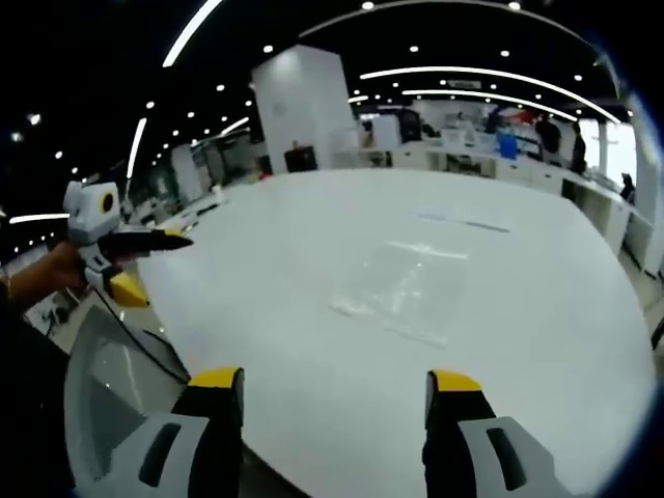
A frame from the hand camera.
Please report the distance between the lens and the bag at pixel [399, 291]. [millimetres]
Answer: The bag at pixel [399, 291] sits about 315 mm away.
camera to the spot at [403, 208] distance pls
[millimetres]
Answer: Depth: 579 mm.
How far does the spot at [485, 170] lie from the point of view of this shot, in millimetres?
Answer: I'd say 3159 mm.
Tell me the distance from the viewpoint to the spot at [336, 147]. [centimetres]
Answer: It's 258.1 cm away.
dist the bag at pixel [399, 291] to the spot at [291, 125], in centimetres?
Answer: Close to 283.2 cm.
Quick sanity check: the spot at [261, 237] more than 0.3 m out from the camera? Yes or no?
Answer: Yes.
